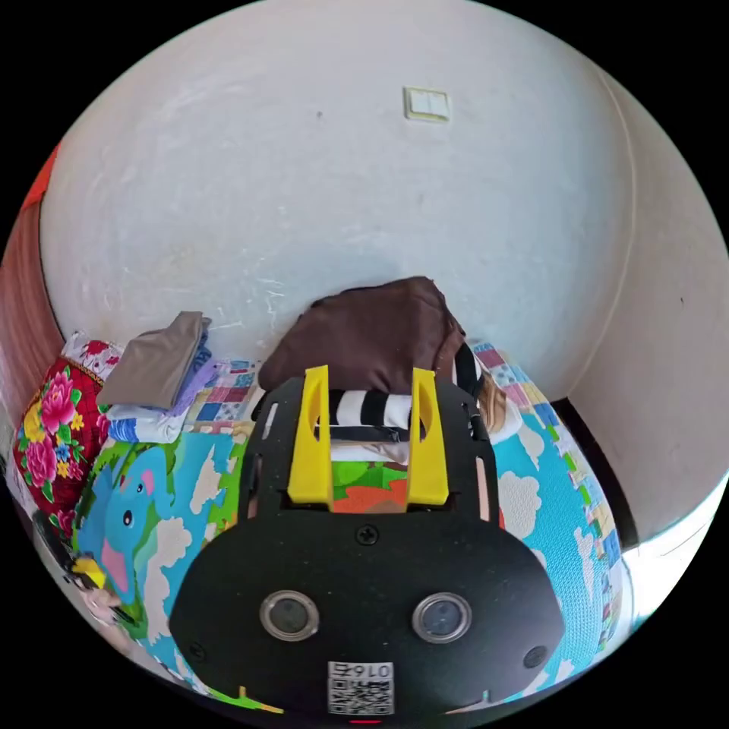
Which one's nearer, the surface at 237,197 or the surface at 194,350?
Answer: The surface at 237,197
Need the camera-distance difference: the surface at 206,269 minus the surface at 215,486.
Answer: Around 11.5 cm
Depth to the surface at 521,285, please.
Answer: Around 60.8 cm
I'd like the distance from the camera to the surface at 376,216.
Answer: Around 46.7 cm
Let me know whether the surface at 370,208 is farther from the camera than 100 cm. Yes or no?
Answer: No
